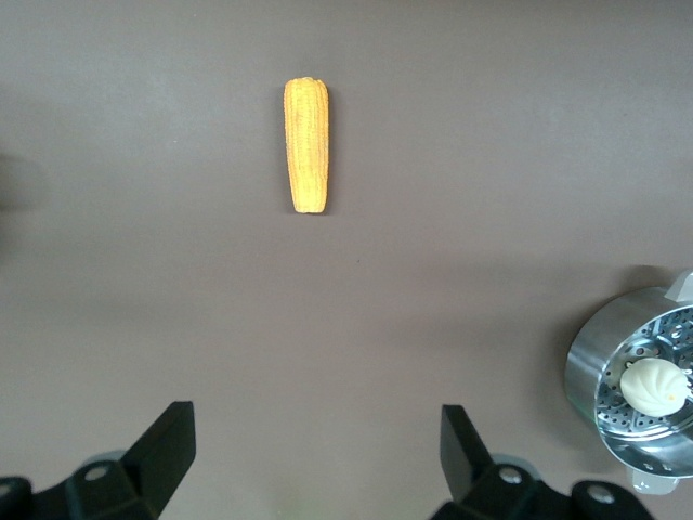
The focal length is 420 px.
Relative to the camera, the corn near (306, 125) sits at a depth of 474 millimetres.
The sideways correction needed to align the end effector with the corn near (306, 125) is 34 millimetres left.
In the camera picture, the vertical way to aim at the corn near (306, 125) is up.
